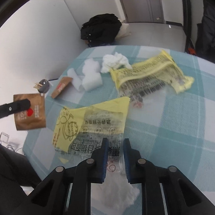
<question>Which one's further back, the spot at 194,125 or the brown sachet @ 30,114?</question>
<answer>The brown sachet @ 30,114.</answer>
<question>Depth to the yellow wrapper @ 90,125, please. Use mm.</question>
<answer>143 millimeters.</answer>
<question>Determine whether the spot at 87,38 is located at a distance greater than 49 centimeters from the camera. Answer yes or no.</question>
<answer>Yes.</answer>
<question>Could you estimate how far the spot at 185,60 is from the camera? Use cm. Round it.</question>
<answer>16 centimeters.</answer>
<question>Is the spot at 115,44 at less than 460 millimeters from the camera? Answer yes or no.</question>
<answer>No.</answer>
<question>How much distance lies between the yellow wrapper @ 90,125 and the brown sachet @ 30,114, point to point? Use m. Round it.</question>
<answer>0.11 meters.</answer>
